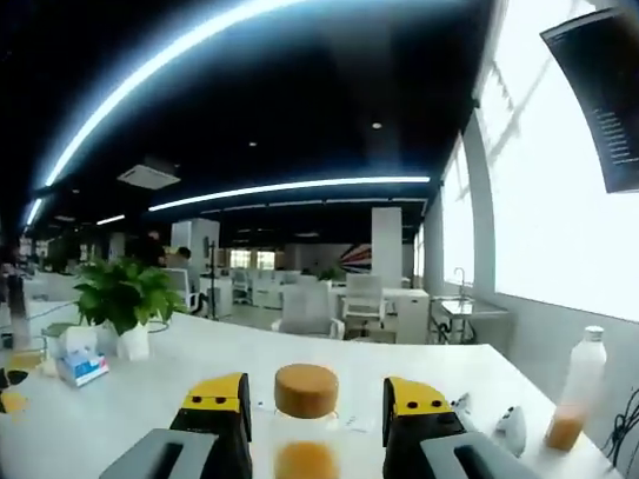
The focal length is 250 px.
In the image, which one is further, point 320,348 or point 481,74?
point 481,74

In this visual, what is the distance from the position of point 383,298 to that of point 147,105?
3.568 m

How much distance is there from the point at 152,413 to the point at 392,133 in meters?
3.290

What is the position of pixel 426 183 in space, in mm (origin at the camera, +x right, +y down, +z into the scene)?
(1926, -1048, 4159)

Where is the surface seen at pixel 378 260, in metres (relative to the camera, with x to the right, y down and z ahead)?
(1.182, 0.419, 4.914)

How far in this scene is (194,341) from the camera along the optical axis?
2.739 ft

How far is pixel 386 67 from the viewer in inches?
70.93

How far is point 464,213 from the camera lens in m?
2.708

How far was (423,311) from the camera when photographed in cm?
256.8

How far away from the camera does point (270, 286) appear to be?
186.81 inches

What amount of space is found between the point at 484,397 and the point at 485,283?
173.4 cm

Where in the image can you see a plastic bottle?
(577, 396)

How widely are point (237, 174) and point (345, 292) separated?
2.733 meters

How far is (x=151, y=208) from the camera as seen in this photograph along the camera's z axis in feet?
16.010

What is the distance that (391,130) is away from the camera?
9.171ft

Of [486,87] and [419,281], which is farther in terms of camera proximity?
[419,281]

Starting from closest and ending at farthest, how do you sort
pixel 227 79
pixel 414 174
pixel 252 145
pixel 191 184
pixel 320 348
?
pixel 320 348
pixel 227 79
pixel 252 145
pixel 414 174
pixel 191 184

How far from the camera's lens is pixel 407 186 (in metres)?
4.462
